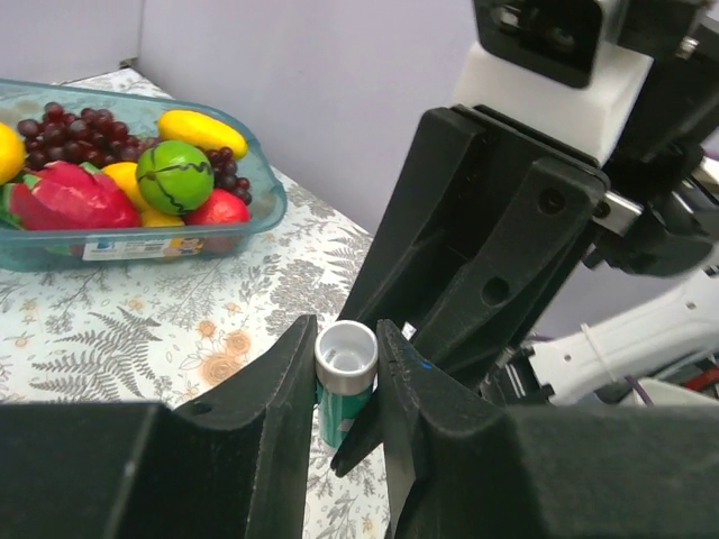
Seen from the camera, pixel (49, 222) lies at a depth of 43.0 cm.
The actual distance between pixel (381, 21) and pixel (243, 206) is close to 32.6 cm.
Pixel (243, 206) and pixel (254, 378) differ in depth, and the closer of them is pixel (254, 378).
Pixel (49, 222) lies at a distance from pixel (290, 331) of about 42.0 cm.
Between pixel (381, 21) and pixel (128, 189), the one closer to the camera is pixel (128, 189).
